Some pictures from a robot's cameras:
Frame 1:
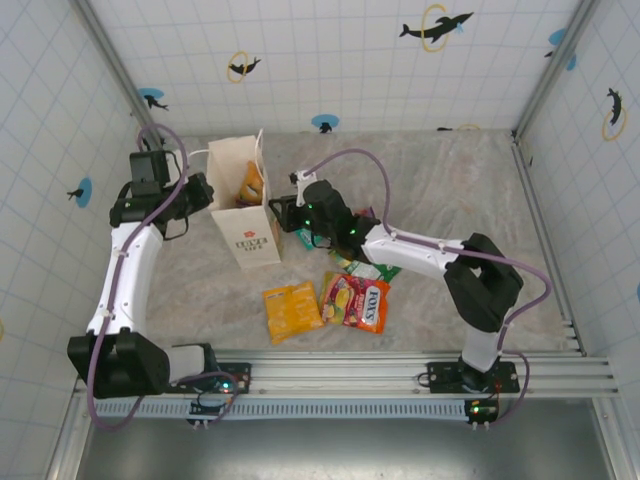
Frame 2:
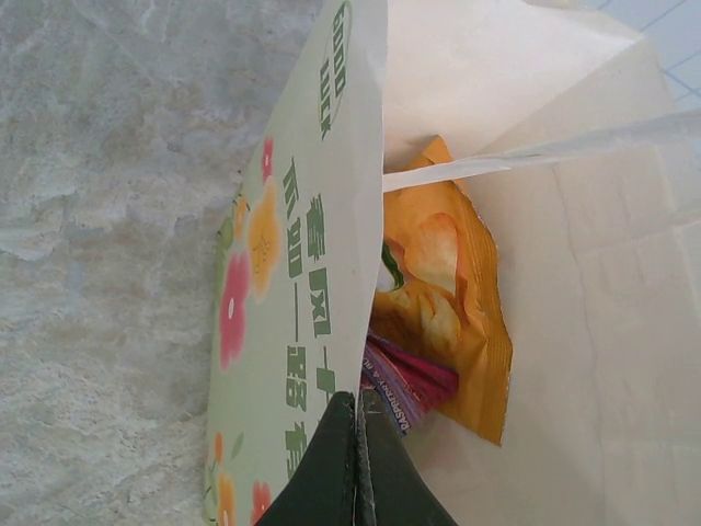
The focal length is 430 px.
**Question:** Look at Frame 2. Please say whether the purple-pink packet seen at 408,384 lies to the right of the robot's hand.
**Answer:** Yes.

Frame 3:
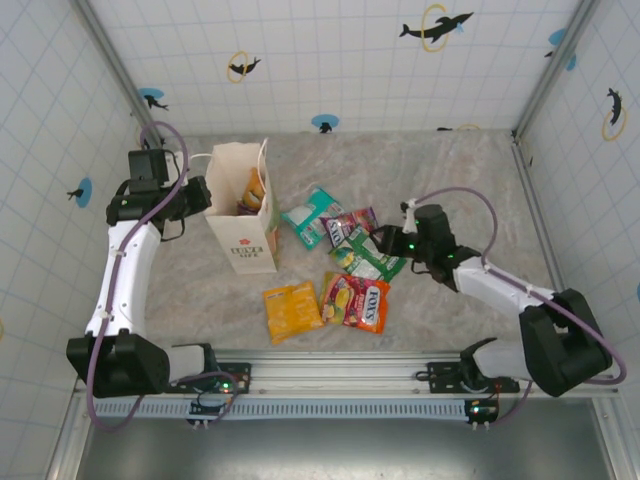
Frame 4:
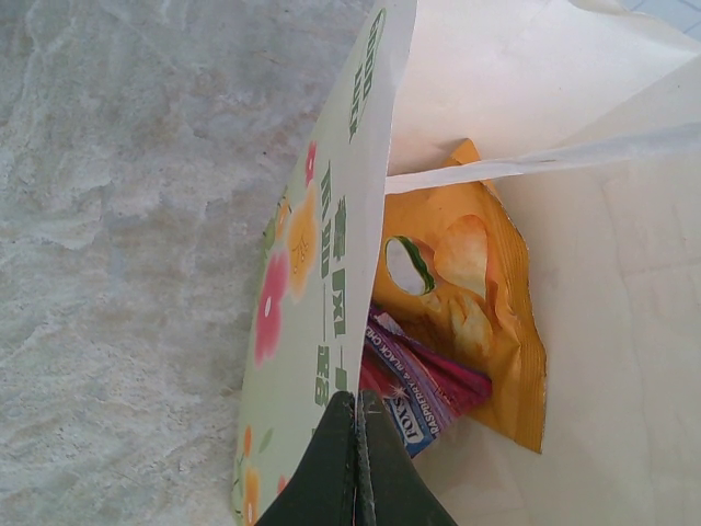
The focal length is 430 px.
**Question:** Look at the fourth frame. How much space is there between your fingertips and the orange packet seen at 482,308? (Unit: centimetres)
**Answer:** 14.8 centimeters.

